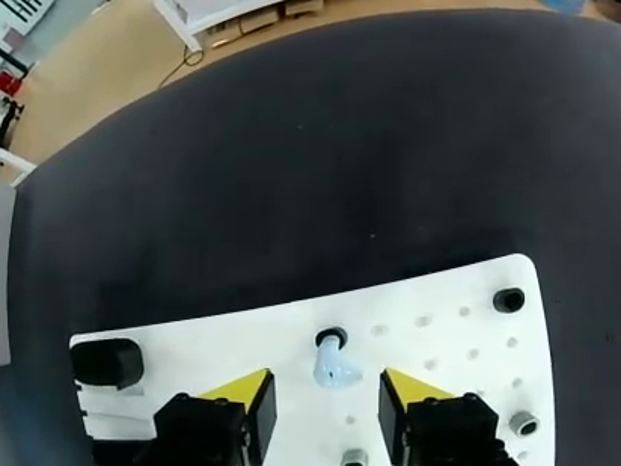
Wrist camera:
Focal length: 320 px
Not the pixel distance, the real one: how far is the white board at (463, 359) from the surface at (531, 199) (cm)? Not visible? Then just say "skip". ~8.5 centimetres
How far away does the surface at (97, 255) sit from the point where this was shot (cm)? ~19.7 centimetres
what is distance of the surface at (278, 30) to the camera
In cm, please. ~125.5 centimetres
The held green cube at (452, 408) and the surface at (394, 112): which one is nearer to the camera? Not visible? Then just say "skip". skip
